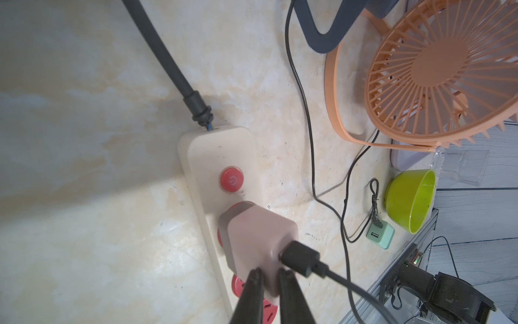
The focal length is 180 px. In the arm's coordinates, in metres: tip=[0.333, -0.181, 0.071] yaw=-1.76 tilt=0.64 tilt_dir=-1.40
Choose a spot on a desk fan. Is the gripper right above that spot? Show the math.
Desk fan: at (441, 87)
Where the gripper would land: (264, 273)
Gap right in the image ≈ 0.172 m
Gap up in the image ≈ 0.098 m
Image right, in the arm's axes = (cos(yaw), sin(yaw)) = (cos(-1.76), sin(-1.76)) = (-0.188, -0.982)
Image up, in the arm's axes = (-sin(yaw), cos(yaw)) = (0.982, -0.188)
Move = gap right × image right + gap up × image up = 0.172 × (-0.188, -0.982) + 0.098 × (0.982, -0.188) = (0.064, -0.187) m
New position = tip + move = (0.333, -0.181) + (0.064, -0.187) = (0.397, -0.368) m
Distance to move = √(0.064² + (-0.187)²) = 0.198 m
Lined up (within 0.02 m)? 0.198 ≥ 0.02, so no
